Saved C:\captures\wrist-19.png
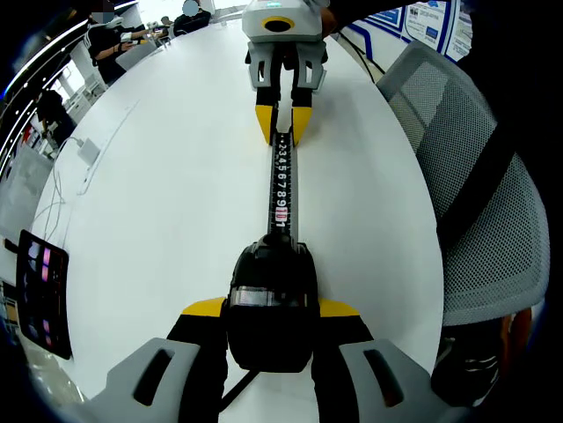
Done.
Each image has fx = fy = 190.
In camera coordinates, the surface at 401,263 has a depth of 0.165 m.
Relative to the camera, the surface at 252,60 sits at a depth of 0.158 m.
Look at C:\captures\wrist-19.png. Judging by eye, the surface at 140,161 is 0.235 m from the camera.
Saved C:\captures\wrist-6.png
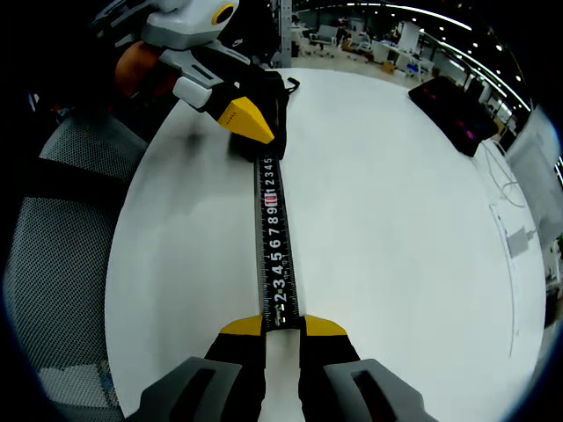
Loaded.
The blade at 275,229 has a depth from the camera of 0.134 m.
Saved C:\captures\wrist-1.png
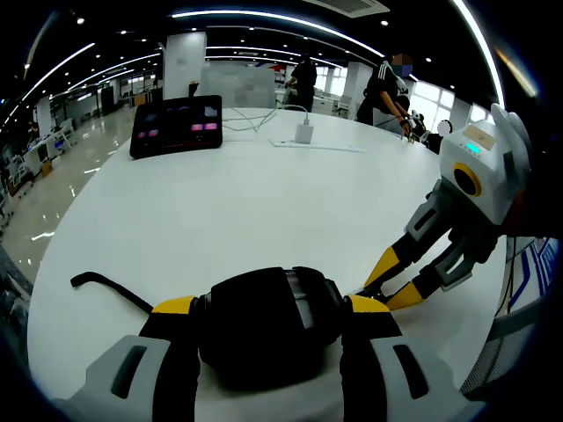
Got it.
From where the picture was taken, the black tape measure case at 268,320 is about 0.073 m away.
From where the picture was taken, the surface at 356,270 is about 0.194 m away.
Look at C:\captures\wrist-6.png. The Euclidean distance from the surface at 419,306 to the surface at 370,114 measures 0.273 m.
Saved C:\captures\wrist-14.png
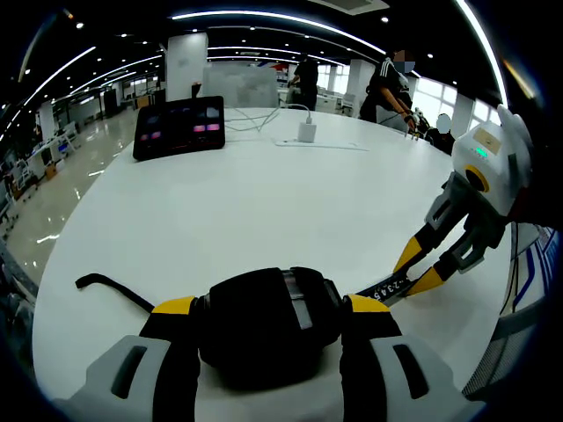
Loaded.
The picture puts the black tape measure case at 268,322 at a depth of 0.073 m.
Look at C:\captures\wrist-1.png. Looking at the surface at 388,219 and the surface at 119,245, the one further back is the surface at 388,219.
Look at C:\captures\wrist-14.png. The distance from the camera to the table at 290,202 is 0.272 m.
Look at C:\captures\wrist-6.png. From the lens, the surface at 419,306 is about 0.122 m away.
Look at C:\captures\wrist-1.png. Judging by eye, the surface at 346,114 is 4.919 m from the camera.
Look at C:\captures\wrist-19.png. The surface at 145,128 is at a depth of 0.270 m.
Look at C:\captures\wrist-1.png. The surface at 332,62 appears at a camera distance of 4.715 m.
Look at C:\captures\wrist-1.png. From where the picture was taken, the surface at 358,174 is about 0.395 m away.
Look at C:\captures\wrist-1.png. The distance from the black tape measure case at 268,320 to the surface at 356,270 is 0.156 m.
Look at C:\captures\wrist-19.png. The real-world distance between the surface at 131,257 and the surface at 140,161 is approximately 0.156 m.
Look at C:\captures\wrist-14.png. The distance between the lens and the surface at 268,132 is 0.538 m.
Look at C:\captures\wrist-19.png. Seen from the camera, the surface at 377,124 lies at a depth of 0.236 m.
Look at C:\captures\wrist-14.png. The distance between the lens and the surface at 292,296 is 0.082 m.
